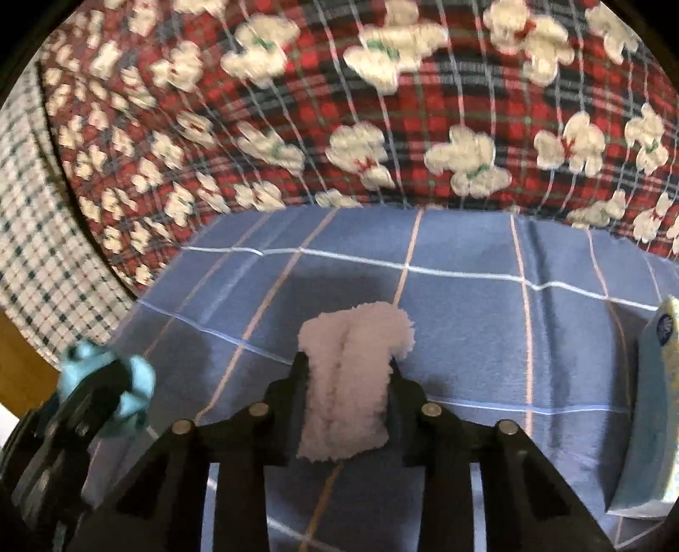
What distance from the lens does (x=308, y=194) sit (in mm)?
282

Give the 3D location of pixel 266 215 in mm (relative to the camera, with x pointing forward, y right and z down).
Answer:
(298, -92, -94)

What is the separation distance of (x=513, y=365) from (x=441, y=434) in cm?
8.6

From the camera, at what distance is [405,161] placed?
20.1 centimetres

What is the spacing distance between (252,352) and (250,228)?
0.565 ft

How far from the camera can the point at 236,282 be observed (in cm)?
21.7

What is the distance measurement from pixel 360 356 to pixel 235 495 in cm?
7.4

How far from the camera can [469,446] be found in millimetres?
63

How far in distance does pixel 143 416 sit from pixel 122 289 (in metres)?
0.694

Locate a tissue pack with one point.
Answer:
(658,403)

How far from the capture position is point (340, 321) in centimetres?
12.9

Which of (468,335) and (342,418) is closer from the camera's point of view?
(342,418)

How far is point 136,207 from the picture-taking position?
0.380 m

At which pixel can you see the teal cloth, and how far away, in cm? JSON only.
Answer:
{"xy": [136, 382], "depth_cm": 8.4}

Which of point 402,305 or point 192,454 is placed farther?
point 402,305

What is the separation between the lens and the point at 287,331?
0.169 meters

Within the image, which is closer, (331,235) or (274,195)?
(331,235)

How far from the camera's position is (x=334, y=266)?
0.204 meters

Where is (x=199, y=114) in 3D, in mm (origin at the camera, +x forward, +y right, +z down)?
(202, -155, -193)
